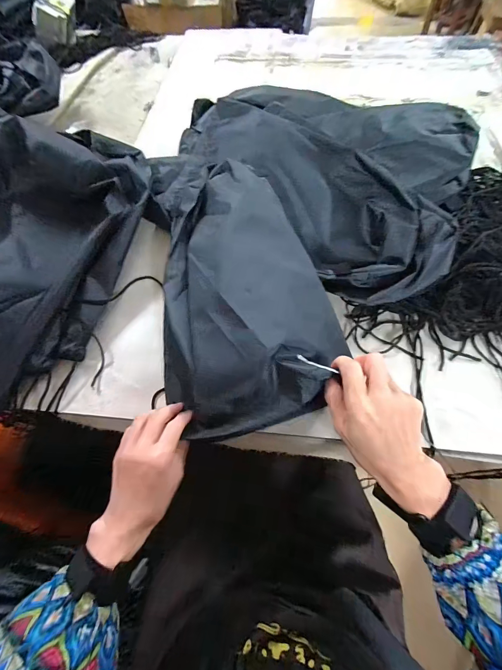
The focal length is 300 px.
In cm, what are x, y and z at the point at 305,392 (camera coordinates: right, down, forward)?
(5.9, 6.3, 32.9)

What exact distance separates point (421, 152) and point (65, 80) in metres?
0.93

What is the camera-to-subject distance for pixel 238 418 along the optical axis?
0.35m

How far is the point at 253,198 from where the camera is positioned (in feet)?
1.46

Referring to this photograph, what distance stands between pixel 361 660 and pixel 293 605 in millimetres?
92

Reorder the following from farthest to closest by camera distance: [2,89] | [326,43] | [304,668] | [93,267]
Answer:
[326,43] > [2,89] > [93,267] > [304,668]

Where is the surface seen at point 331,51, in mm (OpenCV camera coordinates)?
(228, -805, 865)

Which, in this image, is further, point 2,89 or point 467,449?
point 2,89

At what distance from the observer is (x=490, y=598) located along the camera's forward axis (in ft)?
0.80

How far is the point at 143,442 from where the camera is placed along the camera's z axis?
1.088 ft

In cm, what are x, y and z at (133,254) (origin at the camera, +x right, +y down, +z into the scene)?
(-20.0, -13.6, 51.8)

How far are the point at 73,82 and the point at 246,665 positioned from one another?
4.071ft

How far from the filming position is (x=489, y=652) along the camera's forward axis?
9.31 inches

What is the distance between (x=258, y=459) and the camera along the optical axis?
21.21 inches

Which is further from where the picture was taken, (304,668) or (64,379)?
(64,379)

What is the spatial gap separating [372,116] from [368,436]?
54.7 cm

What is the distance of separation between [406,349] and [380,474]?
0.669ft

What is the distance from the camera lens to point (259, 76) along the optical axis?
0.80 m

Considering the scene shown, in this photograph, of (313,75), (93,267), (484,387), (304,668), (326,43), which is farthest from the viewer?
(326,43)

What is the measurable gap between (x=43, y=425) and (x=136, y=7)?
7.028ft

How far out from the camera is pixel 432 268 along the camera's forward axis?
41.1cm

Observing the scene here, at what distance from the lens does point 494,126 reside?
674mm

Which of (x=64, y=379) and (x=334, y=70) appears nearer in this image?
(x=64, y=379)
